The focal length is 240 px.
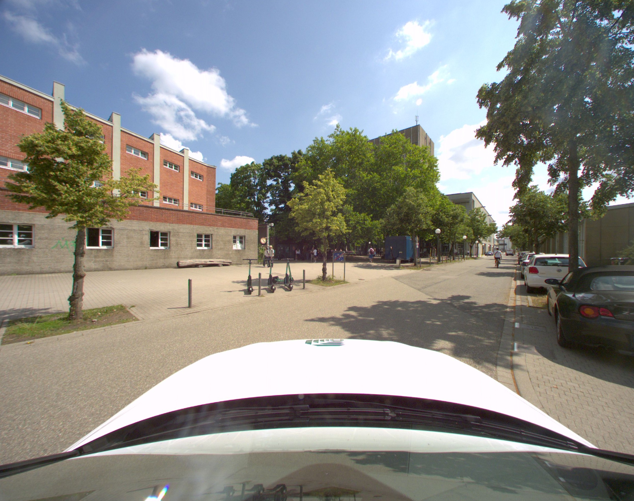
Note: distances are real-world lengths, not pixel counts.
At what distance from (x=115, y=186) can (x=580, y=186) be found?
42.4ft

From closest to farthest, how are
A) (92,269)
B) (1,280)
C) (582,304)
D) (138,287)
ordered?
(582,304) < (138,287) < (1,280) < (92,269)

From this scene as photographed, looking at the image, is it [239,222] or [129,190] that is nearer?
[129,190]

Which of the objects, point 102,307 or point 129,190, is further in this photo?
point 102,307

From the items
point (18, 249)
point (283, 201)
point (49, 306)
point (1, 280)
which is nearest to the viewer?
point (49, 306)

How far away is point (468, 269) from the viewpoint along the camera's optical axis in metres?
21.1

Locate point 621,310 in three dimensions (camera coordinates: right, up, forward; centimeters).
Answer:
(387, -78, 306)

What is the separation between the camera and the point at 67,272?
1268 cm

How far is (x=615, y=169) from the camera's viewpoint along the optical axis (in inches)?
257

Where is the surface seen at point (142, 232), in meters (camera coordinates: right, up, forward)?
(-11.45, 1.08, 15.23)

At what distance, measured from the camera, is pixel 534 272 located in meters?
8.57

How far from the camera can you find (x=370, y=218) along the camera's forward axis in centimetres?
3119

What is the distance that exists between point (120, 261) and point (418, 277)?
18.2m

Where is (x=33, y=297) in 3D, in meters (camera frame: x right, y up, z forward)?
(-8.83, -1.47, 7.26)

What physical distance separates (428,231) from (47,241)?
31.6 meters

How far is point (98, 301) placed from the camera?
23.1 ft

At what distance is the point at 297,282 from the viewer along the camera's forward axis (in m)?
11.6

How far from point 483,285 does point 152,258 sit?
19180mm

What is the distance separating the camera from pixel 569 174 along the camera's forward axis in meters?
6.72

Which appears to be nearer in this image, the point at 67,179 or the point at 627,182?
the point at 67,179

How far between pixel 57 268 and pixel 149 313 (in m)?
11.3

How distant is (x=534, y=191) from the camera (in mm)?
16272

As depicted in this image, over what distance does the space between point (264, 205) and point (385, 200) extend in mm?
19128
